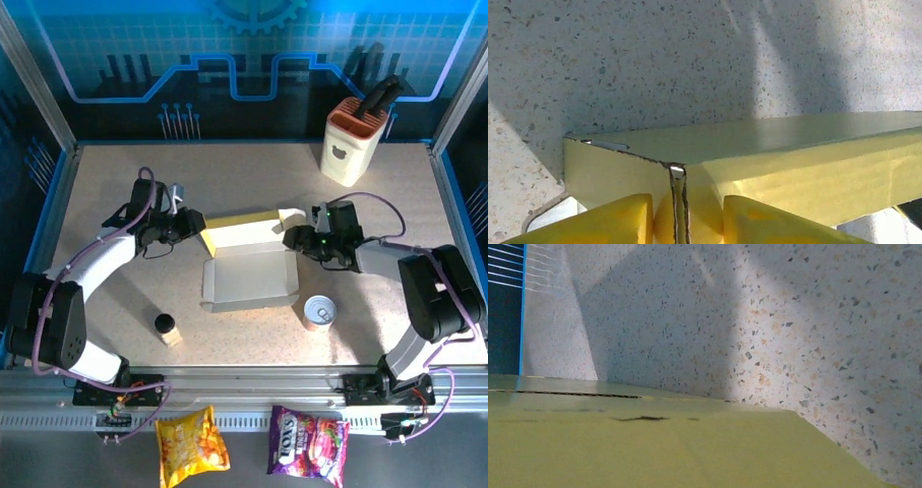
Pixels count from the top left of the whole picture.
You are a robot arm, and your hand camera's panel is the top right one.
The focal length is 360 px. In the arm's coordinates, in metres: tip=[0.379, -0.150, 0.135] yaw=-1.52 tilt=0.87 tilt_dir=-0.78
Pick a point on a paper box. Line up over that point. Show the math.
Paper box: at (800, 158)
Spot straight below the gripper: (686, 214)
Error right in the picture ≈ 0.039 m
Error up in the picture ≈ 0.012 m
Picture right, in the arm's axes = (cos(yaw), sin(yaw)) = (cos(-1.52), sin(-1.52)) = (0.051, -0.999)
Picture up, in the arm's axes = (-sin(yaw), cos(yaw)) = (0.999, 0.051)
Move = error right · picture right + error up · picture up = 0.039 · (0.051, -0.999) + 0.012 · (0.999, 0.051) = (0.014, -0.038) m
Goal = tip + move = (0.379, -0.150) + (0.014, -0.038) = (0.393, -0.188) m
Distance to move = √(0.014² + (-0.038)²) = 0.040 m
Lined up to begin with (within 0.02 m)? 0.040 ≥ 0.02, so no
